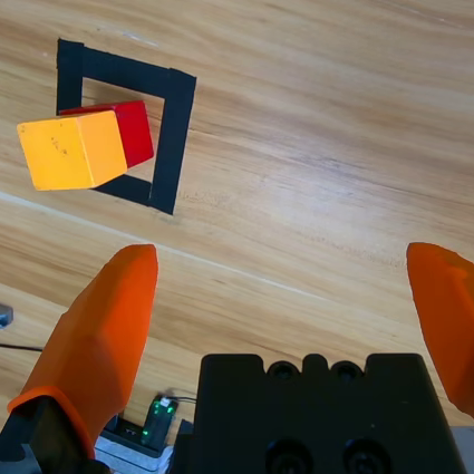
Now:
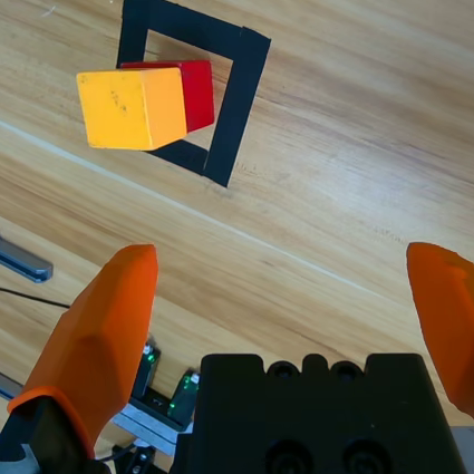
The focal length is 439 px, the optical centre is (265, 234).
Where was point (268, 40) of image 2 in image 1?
[194, 78]
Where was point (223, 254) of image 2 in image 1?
[177, 278]
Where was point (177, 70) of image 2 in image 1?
[112, 113]
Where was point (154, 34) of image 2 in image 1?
[89, 80]
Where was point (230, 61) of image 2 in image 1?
[161, 100]
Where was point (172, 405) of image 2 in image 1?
[145, 432]
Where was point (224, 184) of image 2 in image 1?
[170, 212]
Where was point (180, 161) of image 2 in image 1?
[125, 194]
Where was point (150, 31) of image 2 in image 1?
[84, 79]
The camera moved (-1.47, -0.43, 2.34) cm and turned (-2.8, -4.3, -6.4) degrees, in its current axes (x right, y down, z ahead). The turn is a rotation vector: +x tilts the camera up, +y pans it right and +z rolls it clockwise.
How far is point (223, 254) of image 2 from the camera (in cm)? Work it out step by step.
In image 1: (177, 278)
Lens distortion: small
With the camera's turn undone = (177, 278) rotated by (2.8, 4.3, 6.4) degrees = (208, 248)
Parallax in x = 208 - 223 = -15 px
Pixels from centre = 208 - 265 = -57 px
Depth = (focal length · move right - pixels from centre · move ahead) / parallax = (439 · (-1.47) - (-57) · 2.34) / (-15) = (-645.33 - (-133.38)) / (-15) = -511.95 / (-15) = 34.1 cm
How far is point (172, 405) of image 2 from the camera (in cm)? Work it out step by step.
In image 1: (145, 432)
Lens distortion: small
With the camera's turn undone = (145, 432) rotated by (2.8, 4.3, 6.4) degrees = (162, 391)
Parallax in y = 391 - 405 = -14 px
Pixels from centre = 391 - 234 = 157 px
Depth = (focal length · move down - pixels from centre · move ahead) / parallax = (439 · (-0.43) - 157 · 2.34) / (-14) = (-188.77 - 367.38) / (-14) = -556.15 / (-14) = 39.7 cm
